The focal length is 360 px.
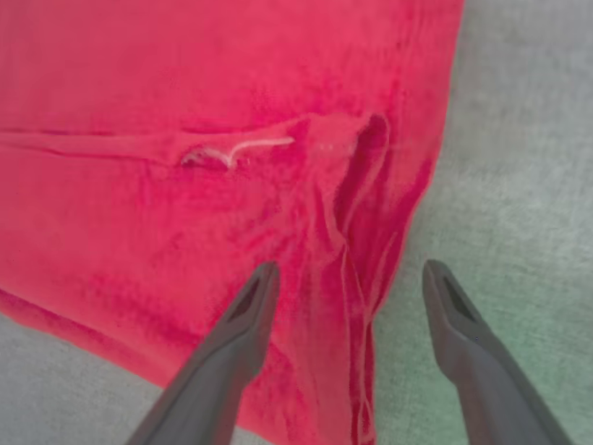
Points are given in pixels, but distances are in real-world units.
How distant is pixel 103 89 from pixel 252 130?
72mm

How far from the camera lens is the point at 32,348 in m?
0.175

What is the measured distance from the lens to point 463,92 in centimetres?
11.4

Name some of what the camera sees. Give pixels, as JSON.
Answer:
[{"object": "loose pale thread", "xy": [267, 142]}]

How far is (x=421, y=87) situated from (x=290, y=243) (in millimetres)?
70

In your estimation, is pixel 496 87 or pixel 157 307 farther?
pixel 157 307

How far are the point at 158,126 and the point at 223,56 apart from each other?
0.038 meters

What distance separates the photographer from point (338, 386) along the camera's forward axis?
0.395 feet

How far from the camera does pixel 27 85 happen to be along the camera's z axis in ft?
0.552

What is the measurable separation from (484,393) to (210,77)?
5.31 inches

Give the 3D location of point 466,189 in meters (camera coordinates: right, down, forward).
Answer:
(0.056, -0.011, 0.112)

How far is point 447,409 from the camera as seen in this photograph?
115 mm

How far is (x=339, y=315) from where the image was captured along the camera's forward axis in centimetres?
11.9

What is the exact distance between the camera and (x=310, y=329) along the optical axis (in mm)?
123

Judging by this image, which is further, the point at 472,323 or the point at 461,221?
the point at 461,221

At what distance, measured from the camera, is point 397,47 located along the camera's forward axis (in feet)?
0.381

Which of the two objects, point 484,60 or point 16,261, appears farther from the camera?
point 16,261

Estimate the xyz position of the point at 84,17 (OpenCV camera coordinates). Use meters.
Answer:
(-0.092, -0.089, 0.160)
